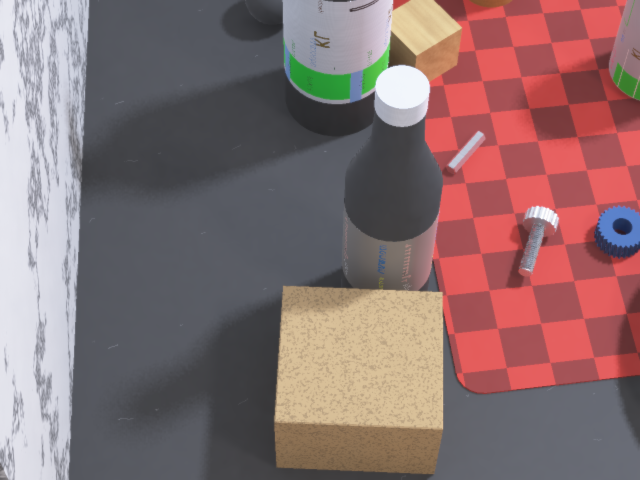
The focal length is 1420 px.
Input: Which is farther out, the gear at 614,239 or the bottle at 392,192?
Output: gear
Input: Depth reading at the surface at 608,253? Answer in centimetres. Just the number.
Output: 99.7
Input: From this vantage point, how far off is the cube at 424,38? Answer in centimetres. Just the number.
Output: 104.3
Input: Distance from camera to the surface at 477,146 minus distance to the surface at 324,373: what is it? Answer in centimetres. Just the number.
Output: 17.0
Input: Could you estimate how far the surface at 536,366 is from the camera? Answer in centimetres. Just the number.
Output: 95.2
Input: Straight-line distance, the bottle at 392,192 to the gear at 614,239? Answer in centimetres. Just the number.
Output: 22.3
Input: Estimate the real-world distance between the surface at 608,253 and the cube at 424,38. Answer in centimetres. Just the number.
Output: 20.7
